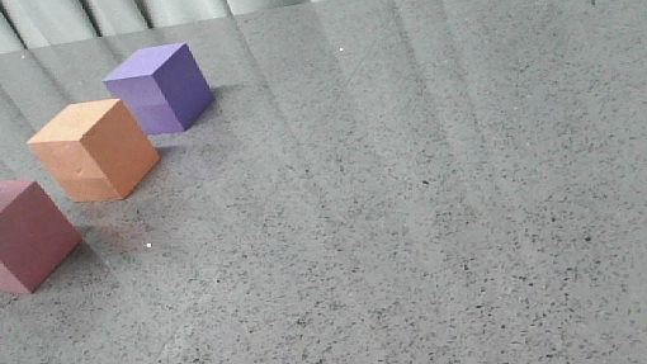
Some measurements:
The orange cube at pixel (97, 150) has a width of 0.08 meters.
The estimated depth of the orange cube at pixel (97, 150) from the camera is 0.50 meters.
